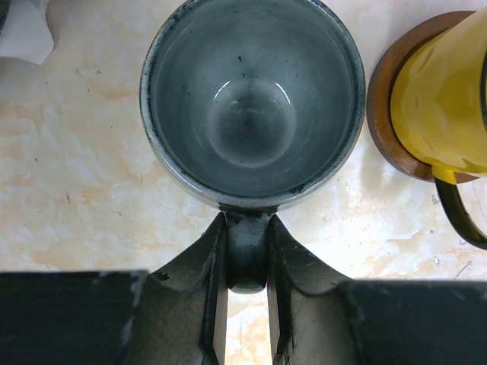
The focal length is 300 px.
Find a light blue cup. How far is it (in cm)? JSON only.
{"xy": [253, 84], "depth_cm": 13.1}
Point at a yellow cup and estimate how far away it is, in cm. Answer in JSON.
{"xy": [438, 100], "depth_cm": 13.9}
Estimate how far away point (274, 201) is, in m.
0.10
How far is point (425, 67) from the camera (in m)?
0.15
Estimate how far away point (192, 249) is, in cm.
9.7
